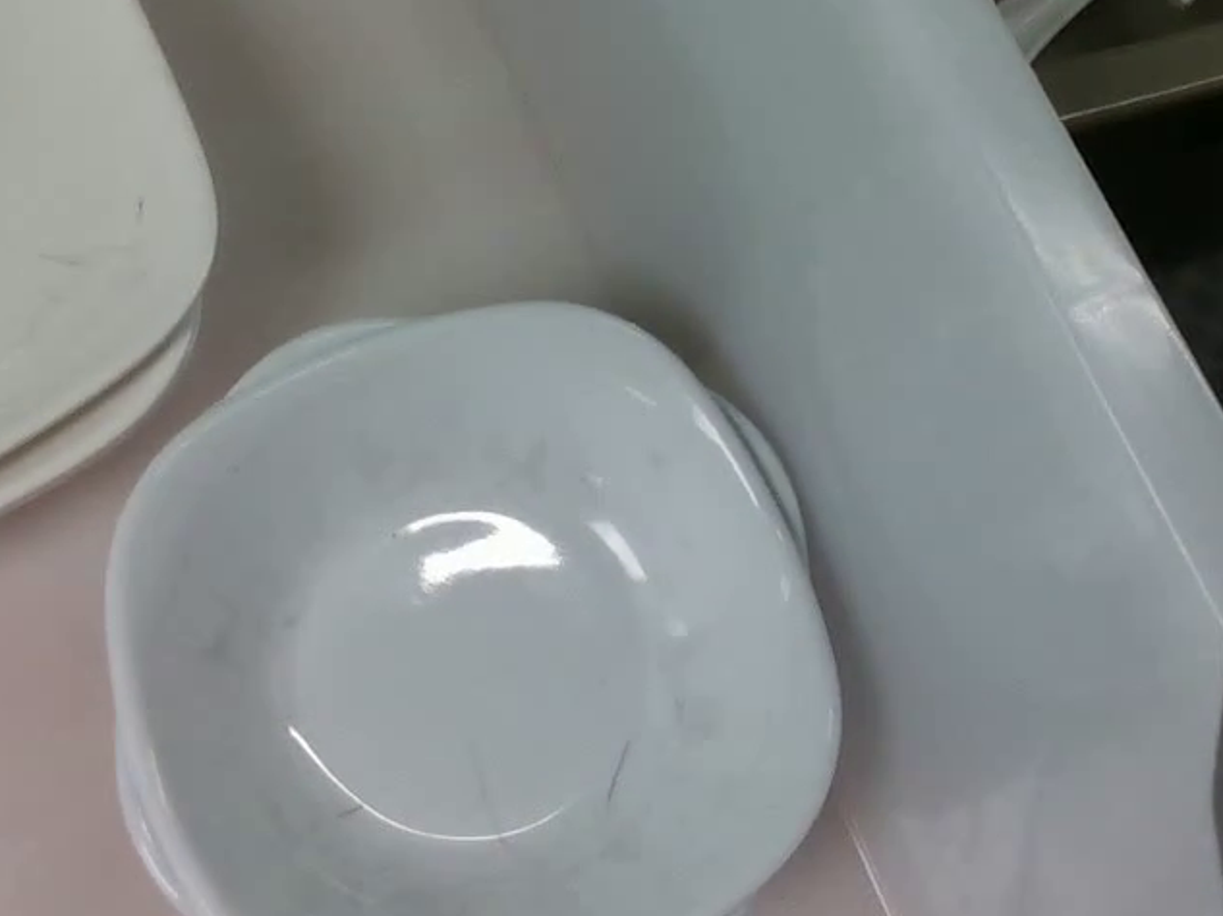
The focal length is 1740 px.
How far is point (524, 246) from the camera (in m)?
0.405
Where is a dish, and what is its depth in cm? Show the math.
Location: (474, 615)
Endpoints: (107, 614), (820, 614)
Apparent size = 820 - 107 = 713 px
True size ≈ 13.1 cm
Depth = focal length × true size / apparent size = 1740 × 13.1 / 713 = 32.0 cm
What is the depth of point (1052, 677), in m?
0.298
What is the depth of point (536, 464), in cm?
35.4
